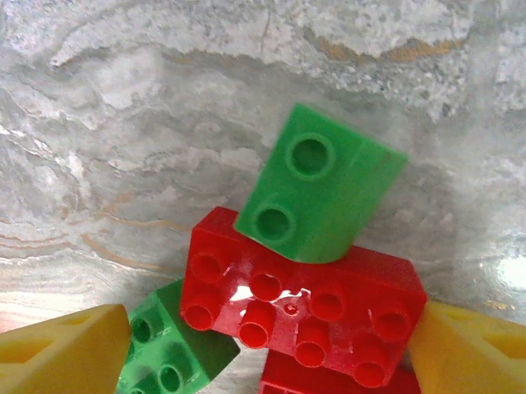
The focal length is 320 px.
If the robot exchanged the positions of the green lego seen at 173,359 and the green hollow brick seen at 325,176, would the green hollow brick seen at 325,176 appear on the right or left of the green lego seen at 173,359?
left
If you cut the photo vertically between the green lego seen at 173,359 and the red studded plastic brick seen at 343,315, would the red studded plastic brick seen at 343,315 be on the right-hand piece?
yes
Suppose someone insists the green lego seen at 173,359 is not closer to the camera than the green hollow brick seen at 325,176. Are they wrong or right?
right
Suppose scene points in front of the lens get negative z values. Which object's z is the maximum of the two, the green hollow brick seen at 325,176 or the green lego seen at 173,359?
the green hollow brick
